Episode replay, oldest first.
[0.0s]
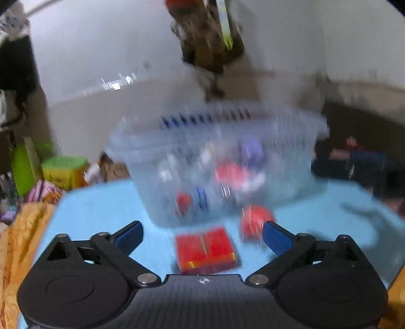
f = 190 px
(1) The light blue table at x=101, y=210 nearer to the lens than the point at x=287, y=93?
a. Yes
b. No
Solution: a
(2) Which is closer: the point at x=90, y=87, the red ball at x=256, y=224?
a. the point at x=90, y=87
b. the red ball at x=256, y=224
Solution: b
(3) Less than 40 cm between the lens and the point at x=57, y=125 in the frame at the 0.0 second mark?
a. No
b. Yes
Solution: a
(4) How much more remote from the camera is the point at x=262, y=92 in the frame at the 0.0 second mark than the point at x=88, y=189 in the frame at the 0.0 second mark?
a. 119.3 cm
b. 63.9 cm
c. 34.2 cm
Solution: b
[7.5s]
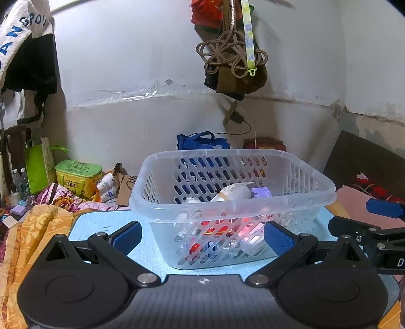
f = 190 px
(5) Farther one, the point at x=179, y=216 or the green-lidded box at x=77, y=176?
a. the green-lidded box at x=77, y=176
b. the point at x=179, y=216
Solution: a
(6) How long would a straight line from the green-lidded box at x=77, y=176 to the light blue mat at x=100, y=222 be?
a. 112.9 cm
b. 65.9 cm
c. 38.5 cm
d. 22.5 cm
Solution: b
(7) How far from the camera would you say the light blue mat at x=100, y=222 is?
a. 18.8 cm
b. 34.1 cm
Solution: b
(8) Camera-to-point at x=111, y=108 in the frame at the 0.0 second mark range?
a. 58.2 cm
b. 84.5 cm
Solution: b
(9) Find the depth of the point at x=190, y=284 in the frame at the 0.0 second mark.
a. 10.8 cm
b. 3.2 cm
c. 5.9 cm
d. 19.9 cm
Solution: c
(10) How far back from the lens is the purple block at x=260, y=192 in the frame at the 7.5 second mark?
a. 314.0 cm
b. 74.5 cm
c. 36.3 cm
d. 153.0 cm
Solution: c
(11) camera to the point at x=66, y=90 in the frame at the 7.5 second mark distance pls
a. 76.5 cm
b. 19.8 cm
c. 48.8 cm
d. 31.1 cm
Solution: a
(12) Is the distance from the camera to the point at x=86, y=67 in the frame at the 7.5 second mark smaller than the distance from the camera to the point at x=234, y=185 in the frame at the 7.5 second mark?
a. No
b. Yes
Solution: a
